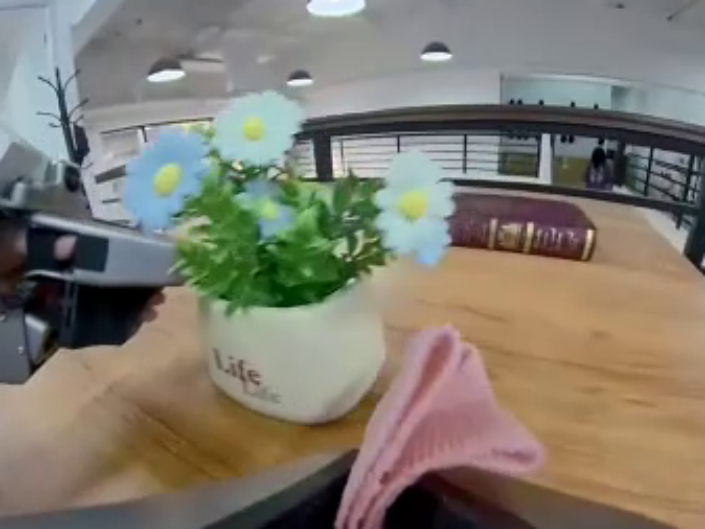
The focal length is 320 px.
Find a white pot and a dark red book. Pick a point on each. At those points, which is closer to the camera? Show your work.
White pot: pixel (300, 362), depth ≈ 16.7 cm
Dark red book: pixel (486, 222), depth ≈ 40.4 cm
Comparison: 16.7 < 40.4
Closer to the camera: white pot
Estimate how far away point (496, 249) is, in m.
0.41
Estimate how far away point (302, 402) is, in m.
0.18
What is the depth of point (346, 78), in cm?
502.7
